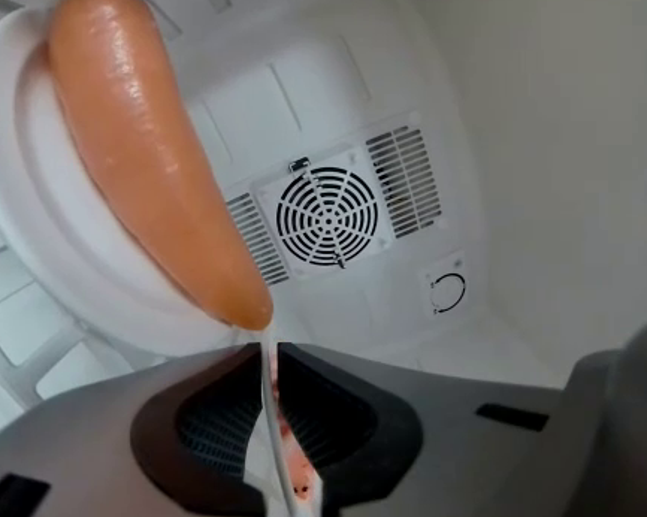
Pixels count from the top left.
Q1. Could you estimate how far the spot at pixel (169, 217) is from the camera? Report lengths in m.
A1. Approx. 0.066 m.

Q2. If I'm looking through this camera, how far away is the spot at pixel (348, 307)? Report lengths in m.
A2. Approx. 0.219 m.

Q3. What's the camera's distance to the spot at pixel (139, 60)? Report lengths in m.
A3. Approx. 0.042 m.

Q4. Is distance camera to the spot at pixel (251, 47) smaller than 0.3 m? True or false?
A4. True.

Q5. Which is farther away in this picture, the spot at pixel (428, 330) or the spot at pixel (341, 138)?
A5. The spot at pixel (428, 330).

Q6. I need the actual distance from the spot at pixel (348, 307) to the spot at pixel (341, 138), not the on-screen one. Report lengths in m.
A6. Approx. 0.149 m.

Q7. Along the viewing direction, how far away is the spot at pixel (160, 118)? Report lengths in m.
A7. Approx. 0.054 m.

